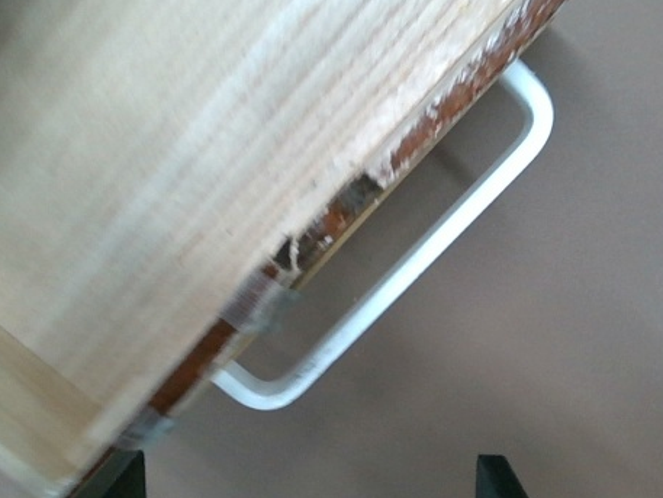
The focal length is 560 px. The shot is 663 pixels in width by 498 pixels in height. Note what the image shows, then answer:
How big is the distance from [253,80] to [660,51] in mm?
241

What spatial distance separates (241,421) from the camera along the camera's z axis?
0.39 metres

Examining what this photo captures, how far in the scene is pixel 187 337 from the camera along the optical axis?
190 millimetres

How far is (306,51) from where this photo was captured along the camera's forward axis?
22.7 cm

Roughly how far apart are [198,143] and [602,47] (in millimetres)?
239

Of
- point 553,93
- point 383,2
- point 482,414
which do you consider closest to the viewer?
point 383,2

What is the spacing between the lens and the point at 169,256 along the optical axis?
0.822 ft

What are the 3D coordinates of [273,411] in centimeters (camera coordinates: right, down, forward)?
(-4.0, 11.2, 38.6)

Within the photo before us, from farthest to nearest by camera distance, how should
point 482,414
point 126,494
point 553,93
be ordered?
point 482,414 > point 553,93 > point 126,494

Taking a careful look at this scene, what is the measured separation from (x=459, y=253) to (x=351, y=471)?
0.17 m

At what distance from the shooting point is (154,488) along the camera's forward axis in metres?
0.41

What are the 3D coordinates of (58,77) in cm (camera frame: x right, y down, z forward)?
(-11.4, -7.2, 23.8)

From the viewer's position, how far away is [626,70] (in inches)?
12.61

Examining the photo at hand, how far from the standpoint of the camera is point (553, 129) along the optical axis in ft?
1.10

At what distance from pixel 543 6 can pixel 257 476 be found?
35.1 centimetres

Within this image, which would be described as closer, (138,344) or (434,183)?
(138,344)

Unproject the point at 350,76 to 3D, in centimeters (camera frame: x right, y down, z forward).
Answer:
(0.8, -6.9, 22.7)

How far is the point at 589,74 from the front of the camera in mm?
323

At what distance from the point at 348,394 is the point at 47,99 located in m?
0.25

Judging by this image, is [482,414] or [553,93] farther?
[482,414]

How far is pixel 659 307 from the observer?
341 millimetres

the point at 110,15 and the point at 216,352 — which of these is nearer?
the point at 216,352

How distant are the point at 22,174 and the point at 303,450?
25.1cm
